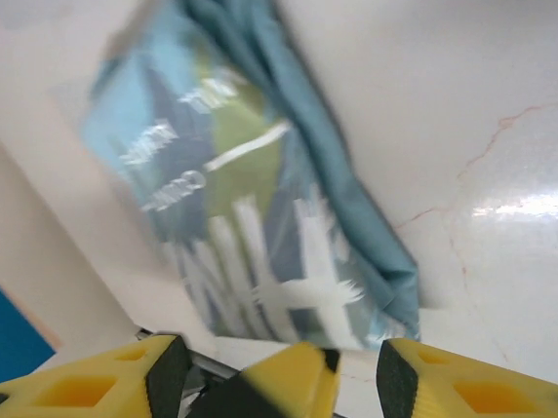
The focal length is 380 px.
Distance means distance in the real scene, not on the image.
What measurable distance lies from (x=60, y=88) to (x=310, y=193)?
0.299 m

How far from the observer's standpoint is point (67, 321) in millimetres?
697

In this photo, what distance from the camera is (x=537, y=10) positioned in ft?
0.379

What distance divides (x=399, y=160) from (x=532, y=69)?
6.1cm

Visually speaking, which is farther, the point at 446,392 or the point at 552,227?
the point at 552,227

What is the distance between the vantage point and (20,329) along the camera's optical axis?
0.647m

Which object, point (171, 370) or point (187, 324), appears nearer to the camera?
point (171, 370)

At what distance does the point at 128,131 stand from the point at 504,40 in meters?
0.198

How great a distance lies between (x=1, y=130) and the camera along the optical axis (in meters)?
0.576

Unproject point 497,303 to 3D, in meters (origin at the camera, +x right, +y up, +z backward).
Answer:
(0.104, -0.045, -0.182)

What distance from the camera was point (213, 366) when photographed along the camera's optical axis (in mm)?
545

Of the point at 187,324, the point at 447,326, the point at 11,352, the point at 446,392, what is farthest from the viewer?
the point at 11,352

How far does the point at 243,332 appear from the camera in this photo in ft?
0.936

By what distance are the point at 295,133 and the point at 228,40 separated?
0.167 ft

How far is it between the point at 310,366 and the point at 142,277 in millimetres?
397

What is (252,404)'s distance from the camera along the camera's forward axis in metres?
0.183

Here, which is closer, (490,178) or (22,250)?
(490,178)

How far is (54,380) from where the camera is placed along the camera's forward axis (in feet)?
0.220

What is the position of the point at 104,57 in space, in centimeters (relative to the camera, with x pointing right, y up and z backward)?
(-12.7, 11.0, -27.9)

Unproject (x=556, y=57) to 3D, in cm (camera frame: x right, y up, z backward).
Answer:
(8.5, 4.7, -11.8)

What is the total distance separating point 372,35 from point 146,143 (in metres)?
0.142

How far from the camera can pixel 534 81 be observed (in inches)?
4.93

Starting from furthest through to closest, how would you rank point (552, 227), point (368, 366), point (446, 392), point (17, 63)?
point (17, 63) > point (368, 366) > point (552, 227) > point (446, 392)
